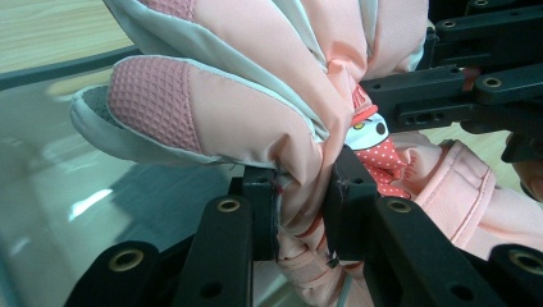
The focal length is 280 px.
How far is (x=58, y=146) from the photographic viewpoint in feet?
0.820

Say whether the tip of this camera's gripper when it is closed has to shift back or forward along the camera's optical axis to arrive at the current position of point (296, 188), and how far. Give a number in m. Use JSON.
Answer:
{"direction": "back", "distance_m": 0.028}

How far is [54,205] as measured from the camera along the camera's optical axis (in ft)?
0.757

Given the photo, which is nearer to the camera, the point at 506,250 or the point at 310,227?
the point at 506,250

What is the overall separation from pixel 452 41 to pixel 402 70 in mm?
47

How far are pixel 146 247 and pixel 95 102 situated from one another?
4.2 cm

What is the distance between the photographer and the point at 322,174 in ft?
0.283

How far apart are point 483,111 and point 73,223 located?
285 mm

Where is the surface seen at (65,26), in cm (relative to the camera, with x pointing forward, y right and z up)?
(30.7, -22.9, 14.2)

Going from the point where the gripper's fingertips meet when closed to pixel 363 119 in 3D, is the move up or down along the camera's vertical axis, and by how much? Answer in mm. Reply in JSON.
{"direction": "up", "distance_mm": 19}

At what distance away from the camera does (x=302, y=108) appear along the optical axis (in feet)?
0.266

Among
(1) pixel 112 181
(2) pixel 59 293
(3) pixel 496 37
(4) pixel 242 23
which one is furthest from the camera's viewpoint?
(1) pixel 112 181

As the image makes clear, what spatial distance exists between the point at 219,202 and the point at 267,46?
0.142 ft

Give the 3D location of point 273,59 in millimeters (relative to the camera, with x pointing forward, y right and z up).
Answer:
(75, 0, 26)

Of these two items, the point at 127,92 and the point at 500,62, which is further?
the point at 500,62

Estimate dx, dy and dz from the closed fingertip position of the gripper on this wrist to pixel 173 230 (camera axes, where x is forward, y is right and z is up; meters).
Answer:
(0.134, -0.097, -0.062)

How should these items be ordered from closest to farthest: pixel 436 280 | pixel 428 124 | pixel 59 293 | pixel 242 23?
pixel 436 280, pixel 242 23, pixel 428 124, pixel 59 293

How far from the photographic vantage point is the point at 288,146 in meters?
0.079

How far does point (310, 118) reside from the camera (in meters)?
0.083

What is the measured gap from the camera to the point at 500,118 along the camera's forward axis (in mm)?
97

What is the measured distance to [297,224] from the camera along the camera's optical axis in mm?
93

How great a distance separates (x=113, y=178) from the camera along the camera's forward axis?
0.835 feet

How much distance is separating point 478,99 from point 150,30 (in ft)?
0.357

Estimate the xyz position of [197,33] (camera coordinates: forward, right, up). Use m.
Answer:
(0.068, -0.018, 0.029)

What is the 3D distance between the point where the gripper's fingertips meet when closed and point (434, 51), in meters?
0.085

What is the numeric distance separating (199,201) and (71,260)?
0.107 metres

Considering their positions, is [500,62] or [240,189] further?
[500,62]
